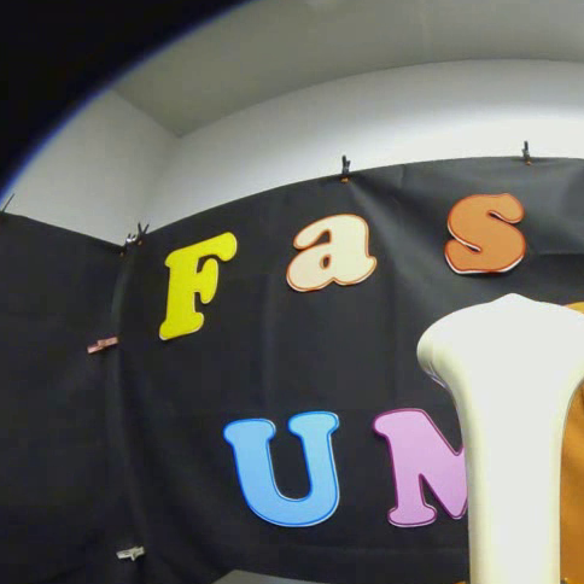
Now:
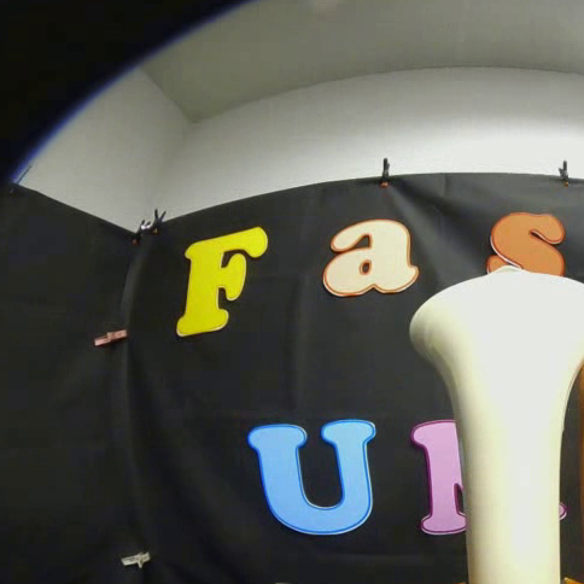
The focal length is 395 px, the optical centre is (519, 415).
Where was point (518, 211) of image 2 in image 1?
[475, 194]
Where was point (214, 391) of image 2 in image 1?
[192, 391]
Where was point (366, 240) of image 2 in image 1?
[326, 236]
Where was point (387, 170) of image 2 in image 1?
[347, 167]
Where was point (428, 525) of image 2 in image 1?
[395, 517]
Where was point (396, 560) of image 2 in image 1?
[369, 553]
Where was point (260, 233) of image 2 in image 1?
[230, 237]
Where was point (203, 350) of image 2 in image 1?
[183, 352]
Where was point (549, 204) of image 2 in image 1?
[508, 184]
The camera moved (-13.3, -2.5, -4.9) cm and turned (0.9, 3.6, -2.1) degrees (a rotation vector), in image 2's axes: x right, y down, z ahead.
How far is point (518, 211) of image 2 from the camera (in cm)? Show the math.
In image 1: (475, 194)
Lens distortion: too large to triangulate
Estimated depth ~ 91.2 cm
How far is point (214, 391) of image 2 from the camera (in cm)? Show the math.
In image 1: (192, 391)
Lens distortion: too large to triangulate
Estimated depth ~ 74.4 cm
